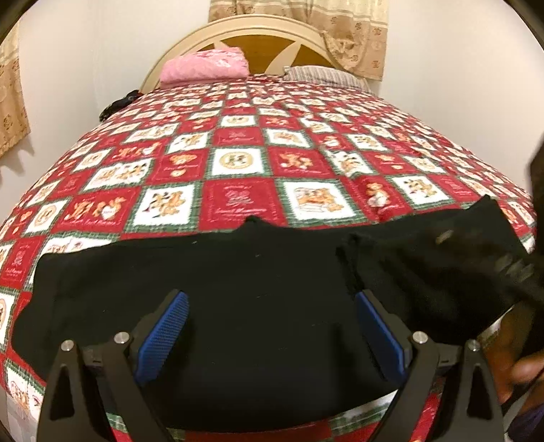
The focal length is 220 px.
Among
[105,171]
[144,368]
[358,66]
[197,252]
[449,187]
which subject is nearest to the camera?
[144,368]

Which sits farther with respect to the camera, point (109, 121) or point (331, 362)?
point (109, 121)

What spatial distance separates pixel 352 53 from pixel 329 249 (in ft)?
6.266

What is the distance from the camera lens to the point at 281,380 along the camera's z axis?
99 millimetres

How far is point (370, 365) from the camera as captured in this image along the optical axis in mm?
105

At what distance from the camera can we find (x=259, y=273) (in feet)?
0.521

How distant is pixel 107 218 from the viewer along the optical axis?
0.730ft

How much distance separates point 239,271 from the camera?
0.159 m

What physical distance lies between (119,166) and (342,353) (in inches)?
16.86

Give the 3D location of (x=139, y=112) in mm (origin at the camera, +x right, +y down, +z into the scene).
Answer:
(-501, -423, 652)

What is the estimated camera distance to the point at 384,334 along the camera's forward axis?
7.2cm

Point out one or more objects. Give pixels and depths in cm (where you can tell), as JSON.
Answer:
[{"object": "headboard", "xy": [237, 29]}, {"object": "black cloth", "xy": [276, 296], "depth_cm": 14.4}, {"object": "striped pillow", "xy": [322, 76], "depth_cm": 124.1}, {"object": "pink folded blanket", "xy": [204, 67], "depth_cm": 105.7}]

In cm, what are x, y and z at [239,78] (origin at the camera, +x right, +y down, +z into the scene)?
(-19.8, -87.6, 113.0)

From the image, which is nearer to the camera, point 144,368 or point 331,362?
point 144,368

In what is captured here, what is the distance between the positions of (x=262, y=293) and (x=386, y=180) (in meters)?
0.262

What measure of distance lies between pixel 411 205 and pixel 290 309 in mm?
220

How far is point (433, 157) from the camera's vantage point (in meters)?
0.434

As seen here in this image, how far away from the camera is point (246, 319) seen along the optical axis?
13.0 cm
